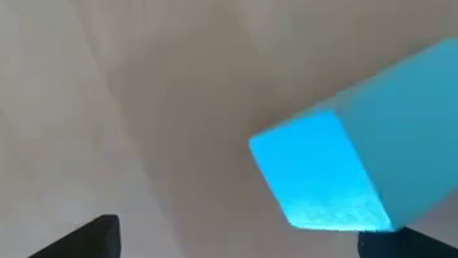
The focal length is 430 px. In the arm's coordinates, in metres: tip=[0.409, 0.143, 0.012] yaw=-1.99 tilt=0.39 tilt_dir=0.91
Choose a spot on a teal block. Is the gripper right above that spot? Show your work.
Teal block: at (384, 182)
Going straight down, the gripper lands at: (267, 207)
Gap right in the picture ≈ 0.030 m
Gap up in the picture ≈ 0.022 m
Picture right, in the arm's axes = (cos(yaw), sin(yaw)) = (cos(-1.99), sin(-1.99)) = (-0.407, -0.913)
Picture up, in the arm's axes = (-sin(yaw), cos(yaw)) = (0.913, -0.407)
Move = gap right × picture right + gap up × picture up = 0.030 × (-0.407, -0.913) + 0.022 × (0.913, -0.407) = (0.008, -0.036) m
Goal = tip + move = (0.409, 0.143) + (0.008, -0.036) = (0.417, 0.107) m
Length of the move = √(0.008² + (-0.036)²) = 0.037 m
Lined up (within 0.02 m)? 0.037 ≥ 0.02, so no
